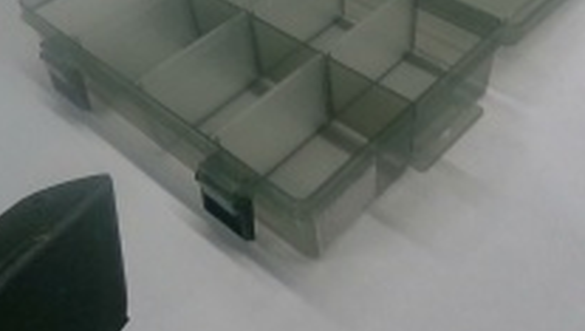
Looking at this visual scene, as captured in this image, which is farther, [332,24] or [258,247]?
[332,24]

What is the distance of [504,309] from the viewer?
22.2 cm

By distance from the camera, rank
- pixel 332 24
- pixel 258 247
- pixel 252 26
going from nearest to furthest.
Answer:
pixel 258 247, pixel 252 26, pixel 332 24

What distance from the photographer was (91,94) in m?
0.322

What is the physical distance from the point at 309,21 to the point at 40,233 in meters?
0.262

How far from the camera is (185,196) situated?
27.7 cm

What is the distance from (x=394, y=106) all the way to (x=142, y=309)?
12.7cm

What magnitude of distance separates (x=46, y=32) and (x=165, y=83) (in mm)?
72

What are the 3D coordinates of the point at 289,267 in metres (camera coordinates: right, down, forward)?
(-0.001, 0.041, 0.247)

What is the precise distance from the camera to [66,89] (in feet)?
1.025

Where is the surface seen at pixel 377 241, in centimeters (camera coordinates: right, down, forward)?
(3.5, 3.1, 24.8)

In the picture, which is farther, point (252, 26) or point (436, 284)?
point (252, 26)

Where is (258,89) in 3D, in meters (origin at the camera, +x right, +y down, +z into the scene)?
(-0.016, -0.038, 0.311)

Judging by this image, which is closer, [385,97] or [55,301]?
[55,301]

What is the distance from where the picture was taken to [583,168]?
257 mm

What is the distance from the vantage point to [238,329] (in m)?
0.233

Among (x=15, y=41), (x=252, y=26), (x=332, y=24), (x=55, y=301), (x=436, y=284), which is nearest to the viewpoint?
(x=55, y=301)

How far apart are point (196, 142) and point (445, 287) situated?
0.365ft

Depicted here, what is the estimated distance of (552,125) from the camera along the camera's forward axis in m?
0.275

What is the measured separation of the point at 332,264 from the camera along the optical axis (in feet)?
0.803

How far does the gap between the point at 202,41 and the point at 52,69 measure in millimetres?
79

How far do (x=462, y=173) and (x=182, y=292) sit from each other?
127 millimetres

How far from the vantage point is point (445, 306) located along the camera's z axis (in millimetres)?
227
